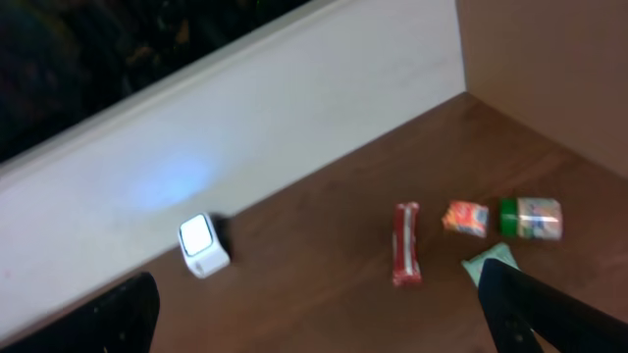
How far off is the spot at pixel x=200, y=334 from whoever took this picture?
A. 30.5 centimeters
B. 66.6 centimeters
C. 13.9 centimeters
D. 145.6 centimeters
B.
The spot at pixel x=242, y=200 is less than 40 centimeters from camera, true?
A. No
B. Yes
A.
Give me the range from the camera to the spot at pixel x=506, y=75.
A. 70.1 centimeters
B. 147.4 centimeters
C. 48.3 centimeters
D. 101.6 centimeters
A.
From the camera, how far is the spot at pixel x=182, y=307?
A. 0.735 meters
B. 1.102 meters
A.
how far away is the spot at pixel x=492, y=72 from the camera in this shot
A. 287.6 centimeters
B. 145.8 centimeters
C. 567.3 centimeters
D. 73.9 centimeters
D.
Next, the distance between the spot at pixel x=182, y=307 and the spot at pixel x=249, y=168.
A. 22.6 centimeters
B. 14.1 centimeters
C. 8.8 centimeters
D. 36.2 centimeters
D.
